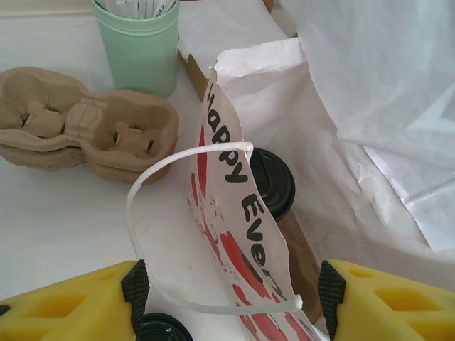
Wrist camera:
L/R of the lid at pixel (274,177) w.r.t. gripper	right
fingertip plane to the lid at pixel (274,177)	7.7in
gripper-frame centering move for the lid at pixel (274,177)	right 1.8in, then down 2.5in
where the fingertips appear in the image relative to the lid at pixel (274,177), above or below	below
